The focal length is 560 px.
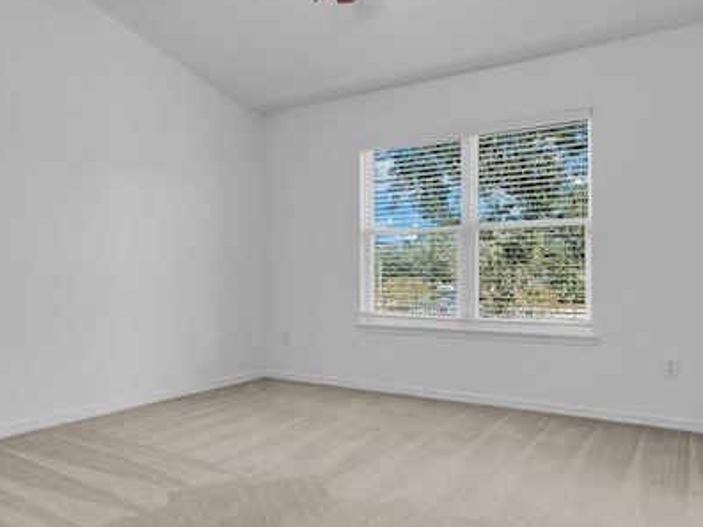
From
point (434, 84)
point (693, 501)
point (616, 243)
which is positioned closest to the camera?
point (693, 501)

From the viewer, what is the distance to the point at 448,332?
425 centimetres

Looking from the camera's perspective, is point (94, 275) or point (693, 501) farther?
point (94, 275)

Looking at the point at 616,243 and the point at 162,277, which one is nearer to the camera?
the point at 616,243

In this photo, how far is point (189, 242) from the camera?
473cm

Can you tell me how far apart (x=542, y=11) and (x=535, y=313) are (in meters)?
1.94

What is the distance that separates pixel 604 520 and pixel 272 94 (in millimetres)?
4052

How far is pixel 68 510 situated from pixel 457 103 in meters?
3.51

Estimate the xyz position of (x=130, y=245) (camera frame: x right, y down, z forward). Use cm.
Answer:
(-164, -13, 431)

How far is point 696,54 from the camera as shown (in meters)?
3.30

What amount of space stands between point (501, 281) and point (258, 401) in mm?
2042

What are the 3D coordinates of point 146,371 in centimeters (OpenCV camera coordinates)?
(-155, 83, 436)

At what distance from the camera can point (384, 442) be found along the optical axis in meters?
3.20

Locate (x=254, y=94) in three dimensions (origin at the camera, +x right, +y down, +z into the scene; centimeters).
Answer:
(-82, -144, 496)

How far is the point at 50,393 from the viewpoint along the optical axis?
3.79 metres

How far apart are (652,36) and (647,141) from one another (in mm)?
638

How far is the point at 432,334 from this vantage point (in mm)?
4341

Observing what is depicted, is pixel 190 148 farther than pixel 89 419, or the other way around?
pixel 190 148

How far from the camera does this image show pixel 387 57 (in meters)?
4.12

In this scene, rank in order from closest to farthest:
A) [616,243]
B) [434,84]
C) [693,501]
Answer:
1. [693,501]
2. [616,243]
3. [434,84]

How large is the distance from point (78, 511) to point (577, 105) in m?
3.59

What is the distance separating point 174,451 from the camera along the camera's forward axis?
10.3 ft

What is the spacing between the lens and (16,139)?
12.1ft
